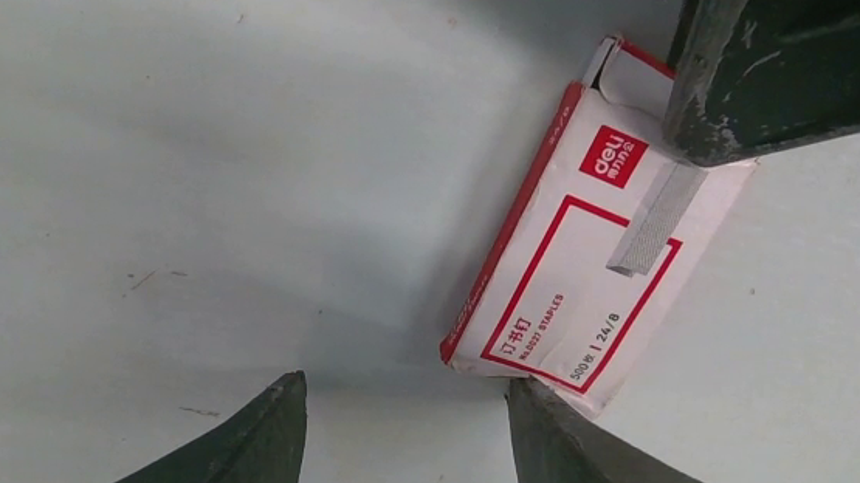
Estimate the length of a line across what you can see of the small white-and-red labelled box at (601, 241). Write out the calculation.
Actual span ≈ 3.9 cm
Endpoints: (520, 192), (680, 289)
Span in pixels = √((680 - 520)² + (289 - 192)²) = 187 px
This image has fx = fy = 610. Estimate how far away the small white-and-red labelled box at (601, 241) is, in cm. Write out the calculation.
Depth = focal length × actual span / span in pixels = 610 × 3.9 / 187 = 12.7 cm
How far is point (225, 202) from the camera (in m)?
0.130
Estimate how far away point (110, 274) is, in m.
0.138
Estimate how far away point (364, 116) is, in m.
0.121
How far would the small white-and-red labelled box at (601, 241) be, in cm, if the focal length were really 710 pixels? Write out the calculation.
Depth = focal length × actual span / span in pixels = 710 × 3.9 / 187 = 14.8 cm
